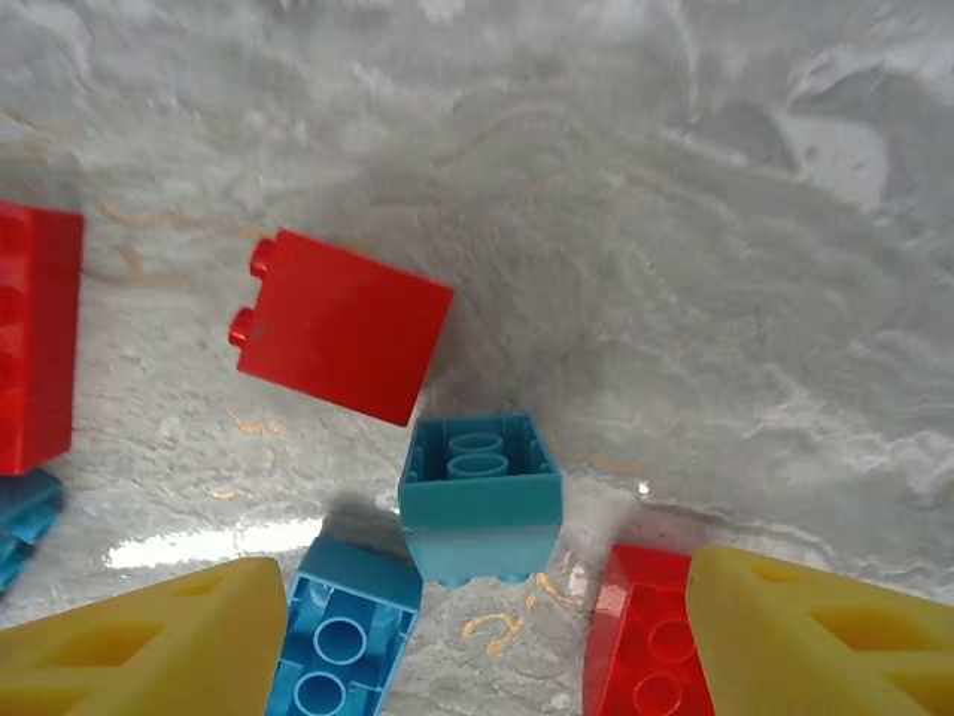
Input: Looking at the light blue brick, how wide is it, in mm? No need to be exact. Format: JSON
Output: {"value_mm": 32}
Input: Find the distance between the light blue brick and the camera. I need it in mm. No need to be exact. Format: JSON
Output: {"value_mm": 112}
